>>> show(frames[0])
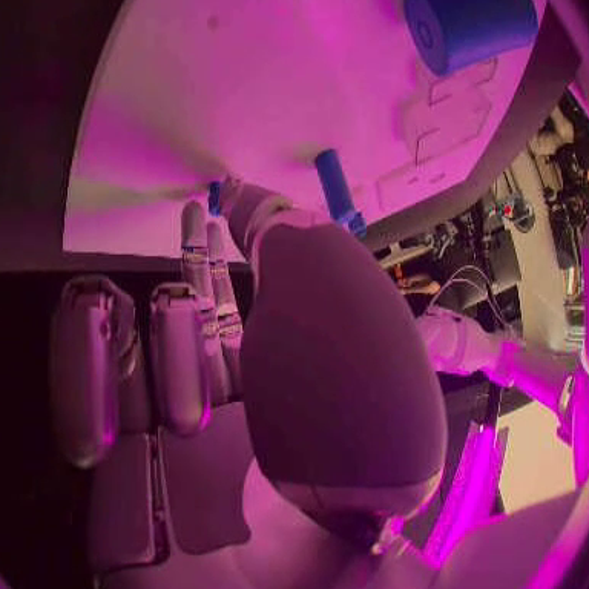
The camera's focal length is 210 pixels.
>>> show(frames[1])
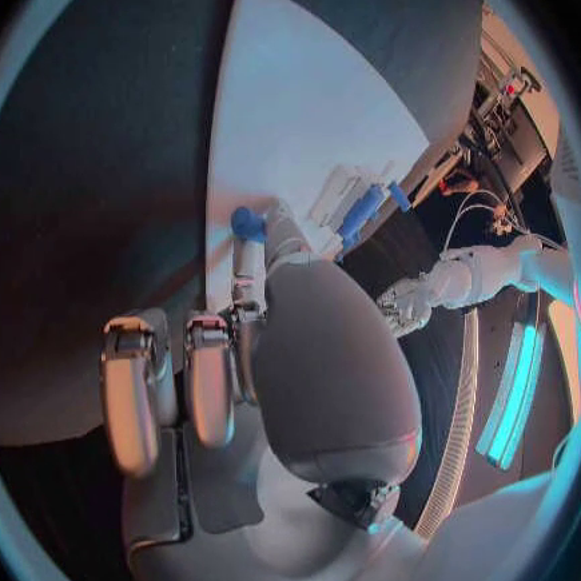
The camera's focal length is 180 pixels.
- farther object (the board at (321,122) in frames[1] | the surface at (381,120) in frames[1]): The surface at (381,120) in frames[1].
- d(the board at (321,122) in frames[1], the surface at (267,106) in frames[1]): 1.6 inches.
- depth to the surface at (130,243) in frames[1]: 2.5 inches.
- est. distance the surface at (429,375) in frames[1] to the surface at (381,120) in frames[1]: 72.1 inches.
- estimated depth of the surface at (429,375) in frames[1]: 51.1 inches.
